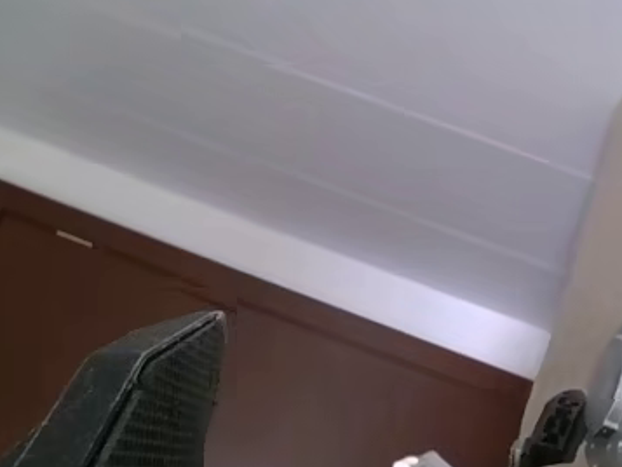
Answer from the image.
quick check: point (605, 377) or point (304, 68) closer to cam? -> point (605, 377)
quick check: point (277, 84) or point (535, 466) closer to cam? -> point (535, 466)
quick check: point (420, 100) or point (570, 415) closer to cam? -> point (570, 415)
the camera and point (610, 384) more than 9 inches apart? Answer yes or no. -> yes
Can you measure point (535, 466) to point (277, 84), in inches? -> roughly 30.9 inches
